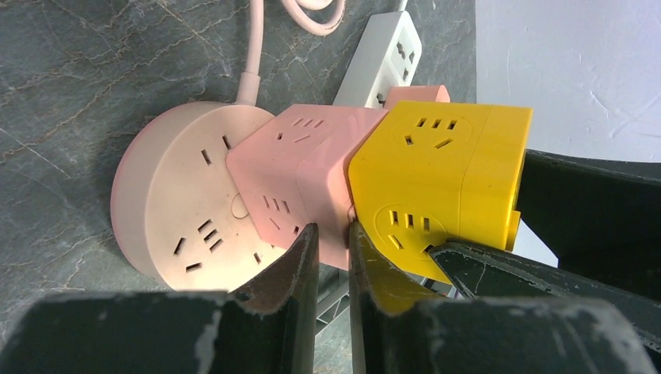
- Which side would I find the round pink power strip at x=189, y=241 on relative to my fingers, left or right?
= left
